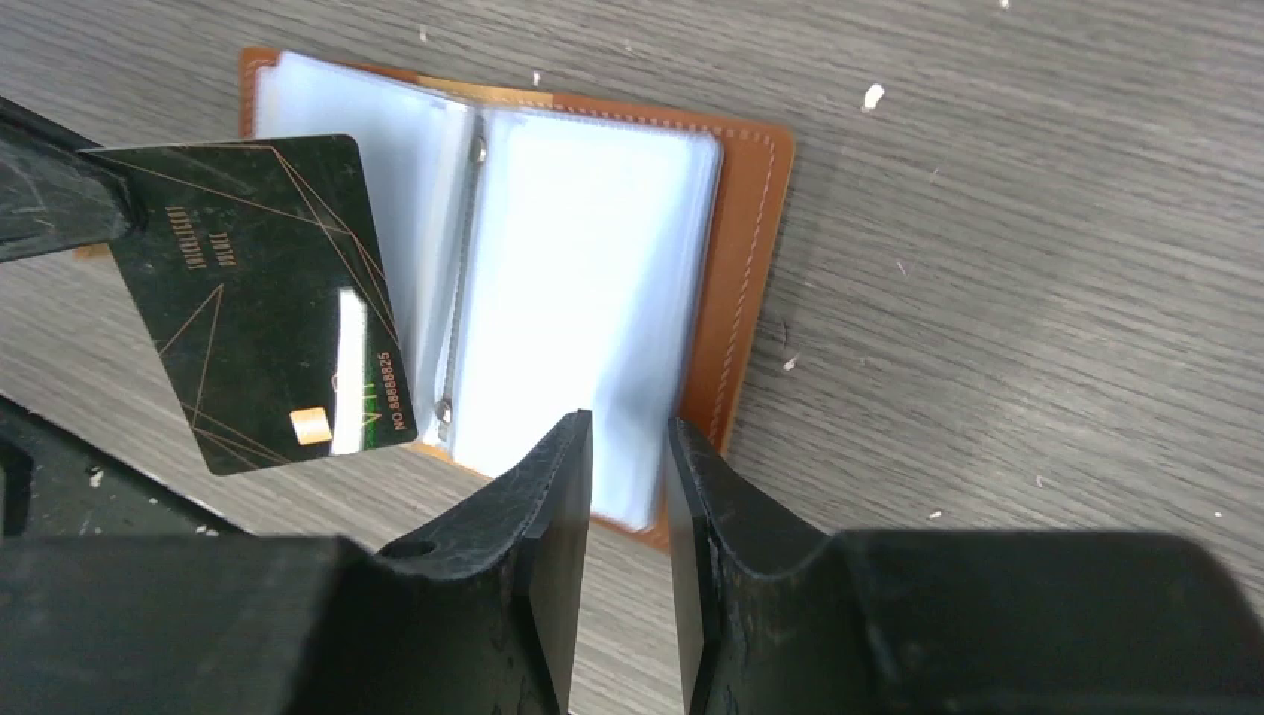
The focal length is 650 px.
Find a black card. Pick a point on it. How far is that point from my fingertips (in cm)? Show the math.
Where the fingertips would meet: pixel (622, 432), depth ≈ 14.9 cm
Black card: pixel (252, 259), depth ≈ 14.8 cm
Forward = object depth − fingertip depth = 14.8 − 14.9 = -0.1 cm
Right of the fingertips ≈ -8.6 cm
Down from the fingertips ≈ -4.0 cm
Total distance = √(forward² + right² + down²) = √((-0.1)² + (-8.6)² + (-4.0)²) = 9.5 cm
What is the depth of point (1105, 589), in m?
0.03
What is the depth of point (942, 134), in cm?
13.7
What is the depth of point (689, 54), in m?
0.15
